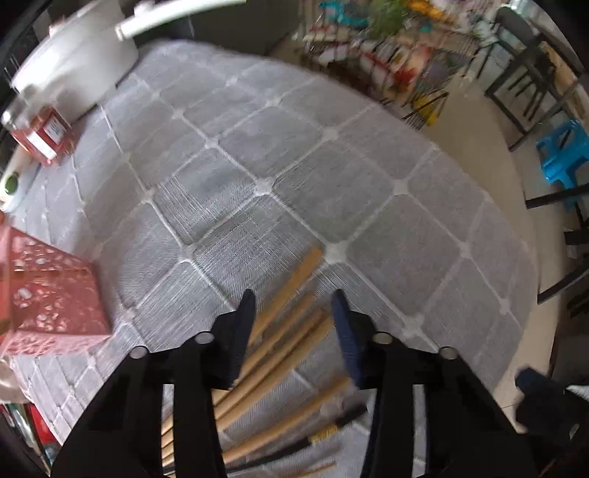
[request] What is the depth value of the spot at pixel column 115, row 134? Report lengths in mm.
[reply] 187
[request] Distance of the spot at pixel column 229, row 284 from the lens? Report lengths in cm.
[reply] 14
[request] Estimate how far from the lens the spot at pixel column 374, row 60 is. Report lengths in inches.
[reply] 11
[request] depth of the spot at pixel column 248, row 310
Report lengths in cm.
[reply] 10
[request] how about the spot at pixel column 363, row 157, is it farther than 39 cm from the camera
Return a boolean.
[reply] false
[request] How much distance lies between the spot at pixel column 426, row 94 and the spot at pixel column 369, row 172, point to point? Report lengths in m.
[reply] 0.36
